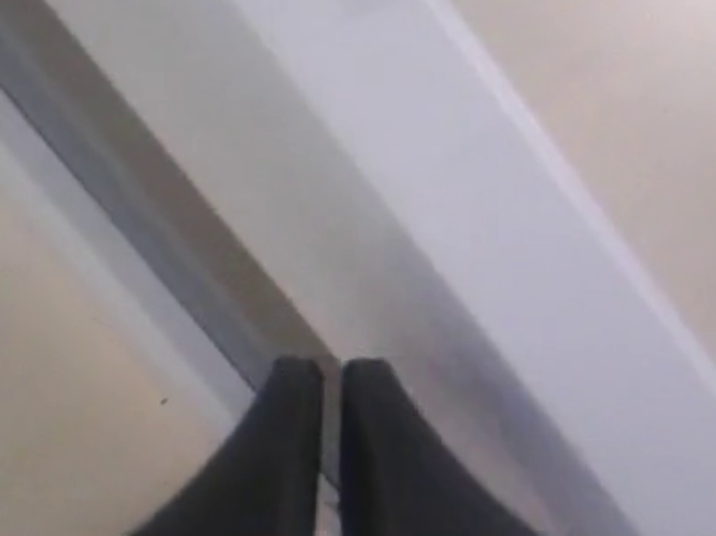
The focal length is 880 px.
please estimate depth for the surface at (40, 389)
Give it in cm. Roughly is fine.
34 centimetres
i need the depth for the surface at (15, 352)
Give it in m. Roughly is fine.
0.33 metres
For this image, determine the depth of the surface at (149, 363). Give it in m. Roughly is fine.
0.35 metres
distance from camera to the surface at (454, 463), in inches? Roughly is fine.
3 inches
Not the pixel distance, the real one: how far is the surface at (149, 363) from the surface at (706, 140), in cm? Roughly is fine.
33 centimetres
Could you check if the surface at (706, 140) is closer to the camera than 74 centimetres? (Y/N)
Y
